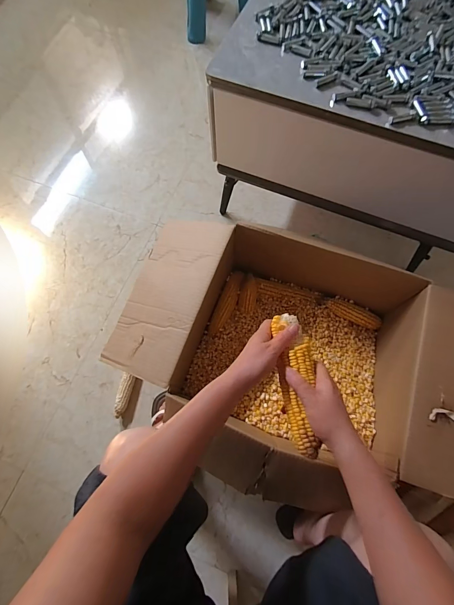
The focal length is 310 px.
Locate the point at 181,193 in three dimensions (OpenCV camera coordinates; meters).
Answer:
(-0.164, -0.392, 1.117)

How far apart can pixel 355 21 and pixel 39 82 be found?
1.351m

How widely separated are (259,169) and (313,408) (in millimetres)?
642

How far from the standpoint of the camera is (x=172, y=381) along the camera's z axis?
621 mm

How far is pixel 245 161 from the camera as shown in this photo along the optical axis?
80.8 cm

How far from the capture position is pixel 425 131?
0.571 metres

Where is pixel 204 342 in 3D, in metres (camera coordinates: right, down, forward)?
(-0.061, 0.107, 0.826)

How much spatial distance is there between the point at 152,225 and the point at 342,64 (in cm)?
69.5

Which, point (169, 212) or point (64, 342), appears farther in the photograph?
point (169, 212)

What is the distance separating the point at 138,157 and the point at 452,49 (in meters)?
0.944

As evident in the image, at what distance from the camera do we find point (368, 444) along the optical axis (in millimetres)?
698

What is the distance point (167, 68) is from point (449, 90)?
3.796 ft

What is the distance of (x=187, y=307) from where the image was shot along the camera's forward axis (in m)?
0.660

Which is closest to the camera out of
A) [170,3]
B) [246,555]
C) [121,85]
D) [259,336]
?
[259,336]

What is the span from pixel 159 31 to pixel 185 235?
4.055 ft

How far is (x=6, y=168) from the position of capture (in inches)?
49.64

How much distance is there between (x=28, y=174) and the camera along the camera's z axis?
46.27 inches

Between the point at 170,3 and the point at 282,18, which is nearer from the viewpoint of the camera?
the point at 282,18

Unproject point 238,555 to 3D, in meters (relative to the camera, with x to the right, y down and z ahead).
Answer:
(0.028, 0.615, 0.757)

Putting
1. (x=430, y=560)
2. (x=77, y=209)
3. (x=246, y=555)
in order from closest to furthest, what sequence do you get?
(x=430, y=560), (x=246, y=555), (x=77, y=209)

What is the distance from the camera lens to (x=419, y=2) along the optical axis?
66.8cm

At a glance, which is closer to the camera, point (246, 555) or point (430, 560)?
point (430, 560)

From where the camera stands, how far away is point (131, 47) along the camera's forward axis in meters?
1.379
